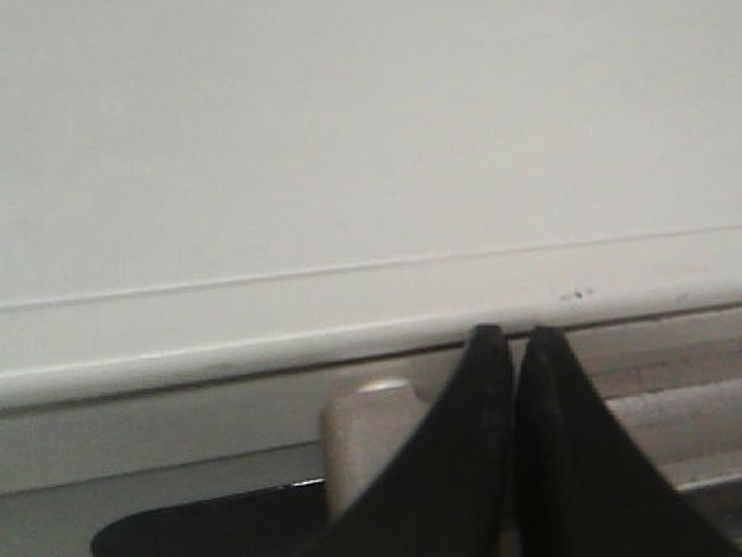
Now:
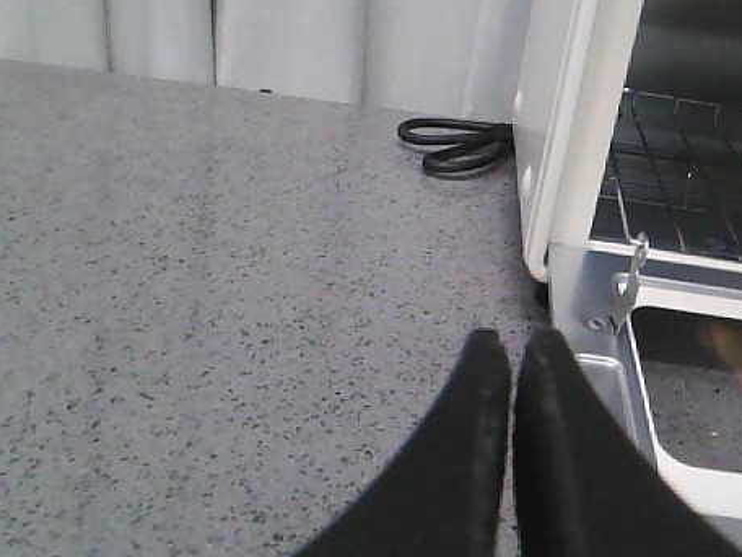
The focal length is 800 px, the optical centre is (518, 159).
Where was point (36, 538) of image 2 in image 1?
out of view
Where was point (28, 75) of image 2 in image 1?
out of view
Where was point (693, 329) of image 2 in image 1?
out of view
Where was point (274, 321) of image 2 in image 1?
out of view
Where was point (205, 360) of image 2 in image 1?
out of view
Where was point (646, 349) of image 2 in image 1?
out of view
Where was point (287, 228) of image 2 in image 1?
out of view
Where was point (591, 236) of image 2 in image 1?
out of view
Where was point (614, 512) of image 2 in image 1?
on the gripper
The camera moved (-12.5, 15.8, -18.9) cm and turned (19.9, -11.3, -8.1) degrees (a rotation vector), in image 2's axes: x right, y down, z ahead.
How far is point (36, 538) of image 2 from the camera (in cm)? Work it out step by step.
In image 1: out of view, so can't triangulate
Estimated depth ≈ 24.1 cm
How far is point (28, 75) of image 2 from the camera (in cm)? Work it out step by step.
In image 1: out of view, so can't triangulate
Estimated depth ≈ 57.3 cm
